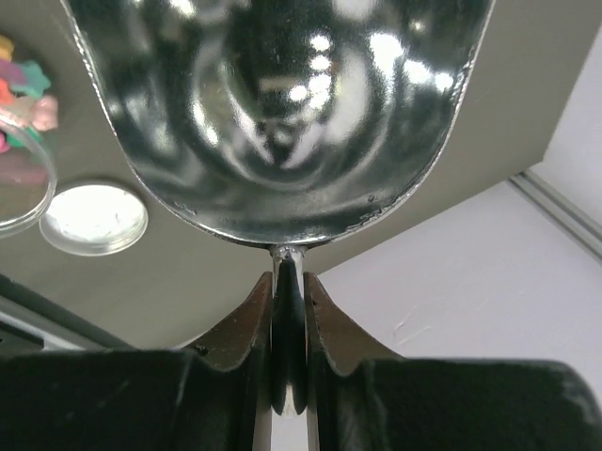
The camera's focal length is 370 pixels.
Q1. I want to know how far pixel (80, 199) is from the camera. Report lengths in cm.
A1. 31.6 centimetres

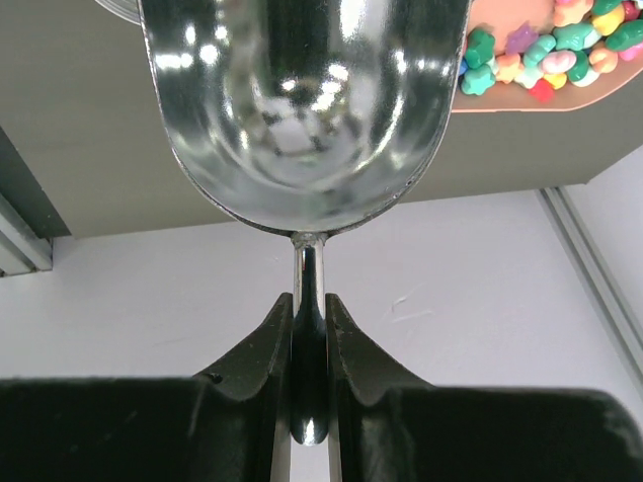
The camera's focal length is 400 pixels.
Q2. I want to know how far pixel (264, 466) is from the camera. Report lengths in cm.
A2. 6.4 centimetres

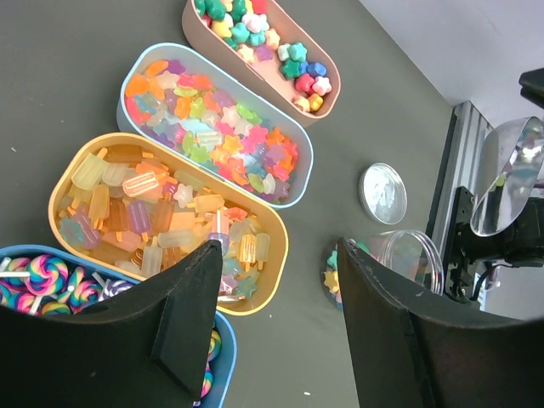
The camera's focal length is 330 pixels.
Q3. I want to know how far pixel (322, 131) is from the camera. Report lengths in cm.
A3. 43.2 centimetres

